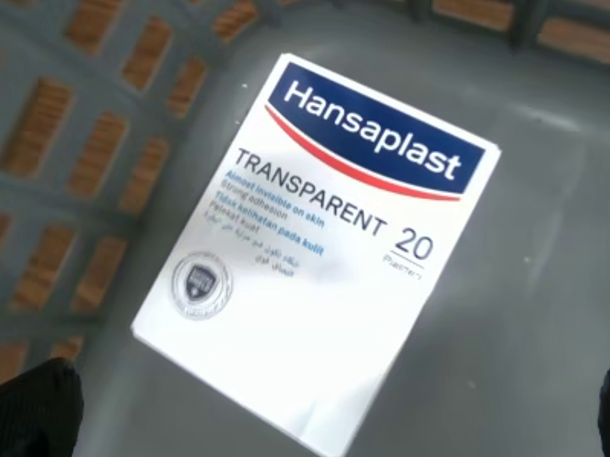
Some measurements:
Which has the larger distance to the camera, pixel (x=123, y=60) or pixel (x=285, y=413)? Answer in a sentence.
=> Measured from the camera, the farther of pixel (x=123, y=60) and pixel (x=285, y=413) is pixel (x=285, y=413).
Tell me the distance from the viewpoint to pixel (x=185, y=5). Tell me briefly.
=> The camera sees pixel (x=185, y=5) at a depth of 6.1 inches.
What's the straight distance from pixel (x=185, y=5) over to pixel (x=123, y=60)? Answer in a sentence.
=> The real-world distance between pixel (x=185, y=5) and pixel (x=123, y=60) is approximately 1.1 inches.
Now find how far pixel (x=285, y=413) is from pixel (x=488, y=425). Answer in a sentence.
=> Taking depth into account, pixel (x=488, y=425) and pixel (x=285, y=413) are 2.8 inches apart.
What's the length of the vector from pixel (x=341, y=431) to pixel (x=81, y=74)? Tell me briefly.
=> As the crow flies, pixel (x=341, y=431) to pixel (x=81, y=74) is 5.5 inches.
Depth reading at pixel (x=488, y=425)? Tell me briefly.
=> The picture puts pixel (x=488, y=425) at a depth of 6.5 inches.
